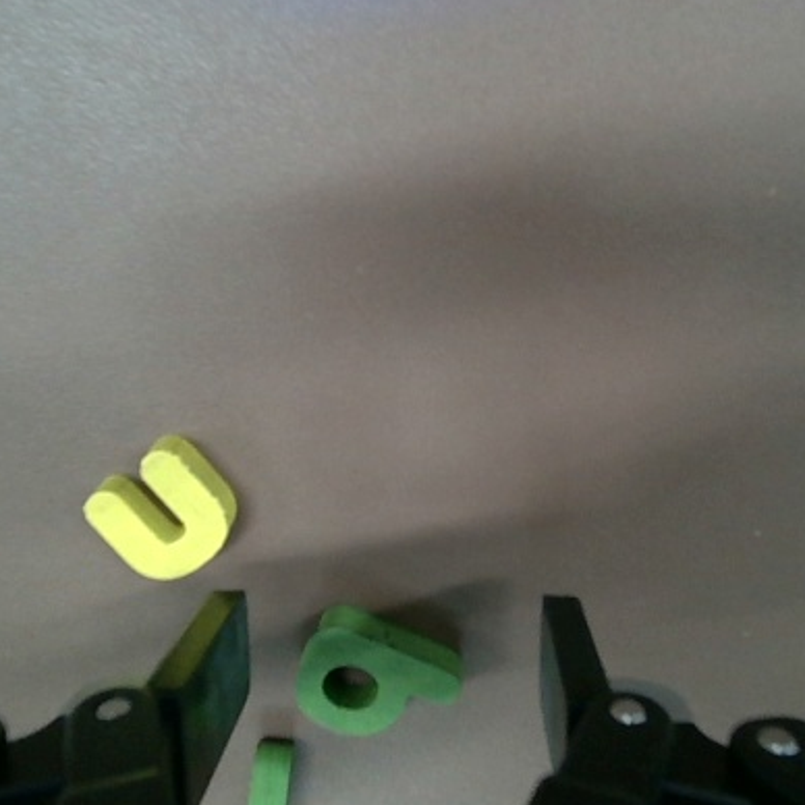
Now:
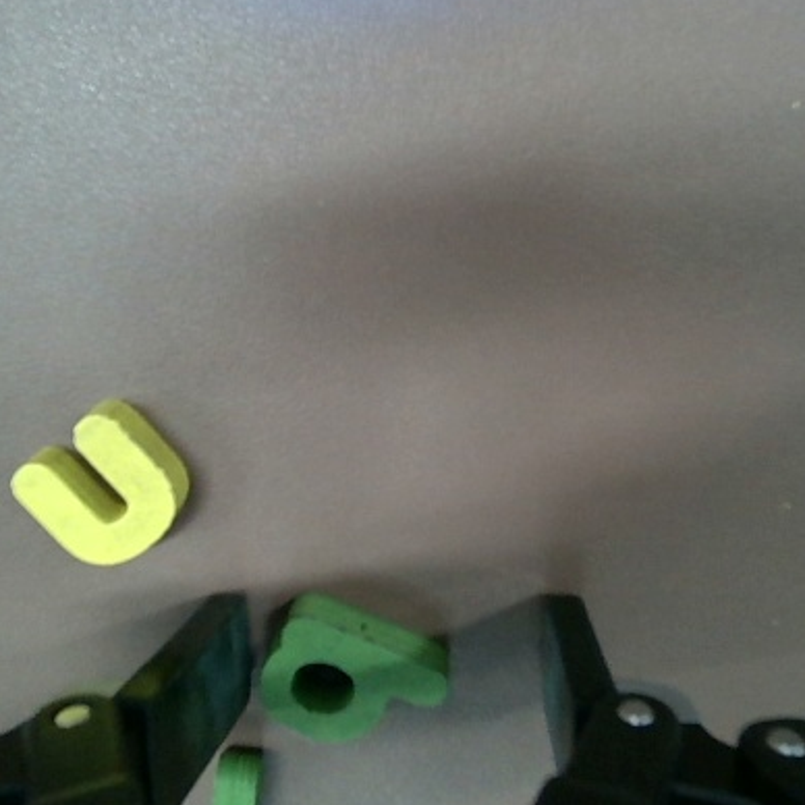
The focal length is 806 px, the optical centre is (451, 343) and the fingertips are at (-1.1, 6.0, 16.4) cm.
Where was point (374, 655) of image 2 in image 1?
[395, 659]
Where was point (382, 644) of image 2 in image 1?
[402, 649]
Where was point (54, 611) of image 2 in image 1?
[115, 618]
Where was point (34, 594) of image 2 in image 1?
[97, 604]
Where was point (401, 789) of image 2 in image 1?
[416, 776]
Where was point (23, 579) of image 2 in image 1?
[88, 591]
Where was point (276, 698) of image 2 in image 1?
[309, 696]
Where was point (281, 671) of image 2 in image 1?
[313, 672]
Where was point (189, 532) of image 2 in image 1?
[235, 548]
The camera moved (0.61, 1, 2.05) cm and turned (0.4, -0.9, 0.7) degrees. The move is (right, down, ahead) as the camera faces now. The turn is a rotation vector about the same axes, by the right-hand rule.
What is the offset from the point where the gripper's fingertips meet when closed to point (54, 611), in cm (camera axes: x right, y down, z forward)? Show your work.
Same point in image 1: (115, 618)
Lens distortion: small
Without the rotation = (115, 618) rotated by (-0.4, 0.9, -0.7) degrees = (132, 627)
Shift in x = 132 - 54 = 78 px
Pixels from centre = 132 - 451 = -319 px
Depth = (focal length * move right - pixels from centre * move ahead) / shift = (806 * 0.61 - (-319) * 2.05) / 78 = (491.66 - (-653.95)) / 78 = 1145.61 / 78 = 14.7 cm
Right of the camera = (x - centre x) * depth / focal length = (54 - 451) * 14.7 / 806 = -7.2 cm
Down from the camera = (y - centre y) * depth / focal length = (611 - 343) * 14.7 / 806 = 4.9 cm
Offset = (right, down, depth) - fingertips = (-7.2, 4.9, 14.7) - (-1.1, 6.0, 16.4) = (-6.1, -1.1, -1.7) cm
Would closing now pinch that exact spot? no
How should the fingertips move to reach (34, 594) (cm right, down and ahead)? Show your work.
Same point in image 1: (97, 604)
Lens distortion: small
Without the rotation = (97, 604) rotated by (-0.4, 0.9, -0.7) degrees = (114, 613)
Shift in x = 114 - 34 = 80 px
Pixels from centre = 114 - 451 = -337 px
Depth = (focal length * move right - pixels from centre * move ahead) / shift = (806 * 0.61 - (-337) * 2.05) / 80 = (491.66 - (-690.85)) / 80 = 1182.51 / 80 = 14.8 cm
Right of the camera = (x - centre x) * depth / focal length = (34 - 451) * 14.8 / 806 = -7.7 cm
Down from the camera = (y - centre y) * depth / focal length = (594 - 343) * 14.8 / 806 = 4.6 cm
Offset = (right, down, depth) - fingertips = (-7.7, 4.6, 14.8) - (-1.1, 6.0, 16.4) = (-6.6, -1.4, -1.6) cm
Would closing now pinch that exact spot? no
